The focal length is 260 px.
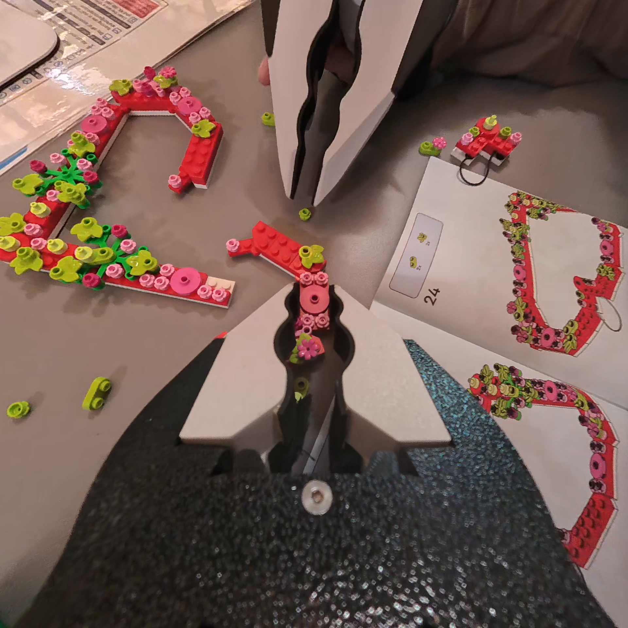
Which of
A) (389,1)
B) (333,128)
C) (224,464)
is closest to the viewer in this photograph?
(224,464)

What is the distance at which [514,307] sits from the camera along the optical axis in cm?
15.2

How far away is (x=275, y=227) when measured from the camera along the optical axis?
16.9 cm

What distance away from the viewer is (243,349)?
0.090m

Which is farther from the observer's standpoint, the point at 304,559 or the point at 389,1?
the point at 389,1

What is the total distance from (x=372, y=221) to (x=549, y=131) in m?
0.171

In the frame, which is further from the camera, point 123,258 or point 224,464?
point 123,258

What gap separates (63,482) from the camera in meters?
0.120

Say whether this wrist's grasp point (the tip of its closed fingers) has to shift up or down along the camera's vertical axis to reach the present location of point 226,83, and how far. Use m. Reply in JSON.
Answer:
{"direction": "up", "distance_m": 0.166}

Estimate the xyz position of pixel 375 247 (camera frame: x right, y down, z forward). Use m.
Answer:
(0.039, -0.042, 0.167)

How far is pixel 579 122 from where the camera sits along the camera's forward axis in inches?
8.29

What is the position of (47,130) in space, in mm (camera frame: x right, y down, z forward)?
(-185, -127, 183)

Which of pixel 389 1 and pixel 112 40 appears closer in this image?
pixel 389 1

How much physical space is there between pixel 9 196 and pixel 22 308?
0.266ft

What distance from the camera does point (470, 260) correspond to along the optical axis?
0.161 m

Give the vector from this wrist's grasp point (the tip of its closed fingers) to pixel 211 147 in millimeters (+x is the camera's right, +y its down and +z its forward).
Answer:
(-68, -94, 21)

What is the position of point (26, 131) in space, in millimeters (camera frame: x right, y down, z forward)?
(-198, -126, 182)

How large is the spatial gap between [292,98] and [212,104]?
0.339 feet

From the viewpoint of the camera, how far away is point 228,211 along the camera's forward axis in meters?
0.170

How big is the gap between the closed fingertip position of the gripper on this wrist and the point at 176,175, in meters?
0.124

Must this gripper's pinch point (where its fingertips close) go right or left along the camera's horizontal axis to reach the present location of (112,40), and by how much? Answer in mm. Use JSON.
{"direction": "left", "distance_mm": 165}

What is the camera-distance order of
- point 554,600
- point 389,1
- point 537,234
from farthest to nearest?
1. point 537,234
2. point 389,1
3. point 554,600

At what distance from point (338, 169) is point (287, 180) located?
0.097 ft

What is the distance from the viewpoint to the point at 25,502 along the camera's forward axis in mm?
117

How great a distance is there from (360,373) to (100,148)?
223mm

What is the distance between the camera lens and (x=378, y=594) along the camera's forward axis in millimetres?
39

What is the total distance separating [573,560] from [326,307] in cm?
15.7
